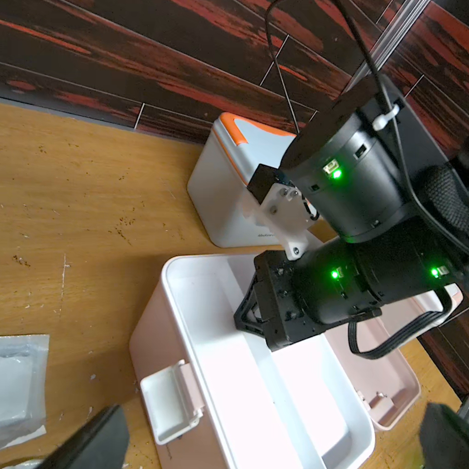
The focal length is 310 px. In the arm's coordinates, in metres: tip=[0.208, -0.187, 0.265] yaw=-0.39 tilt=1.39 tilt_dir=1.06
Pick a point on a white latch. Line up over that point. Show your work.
White latch: at (170, 389)
Spot straight below the gripper: below the picture
Offset right in the picture ≈ 0.005 m
Offset up in the picture ≈ 0.070 m
Picture right, in the arm's axes = (cos(yaw), sin(yaw)) = (cos(-0.39), sin(-0.39)) = (0.925, -0.380)
Picture up, in the arm's axes = (-sin(yaw), cos(yaw)) = (0.380, 0.925)
Move = offset right × picture right + offset up × picture up = 0.005 × (0.925, -0.380) + 0.070 × (0.380, 0.925) = (0.031, 0.063) m
New position = tip + move = (0.208, -0.187) + (0.031, 0.063) = (0.239, -0.124) m
Distance to move = √(0.031² + 0.063²) = 0.070 m
Lined up to begin with (within 0.02 m)? 0.070 ≥ 0.02, so no
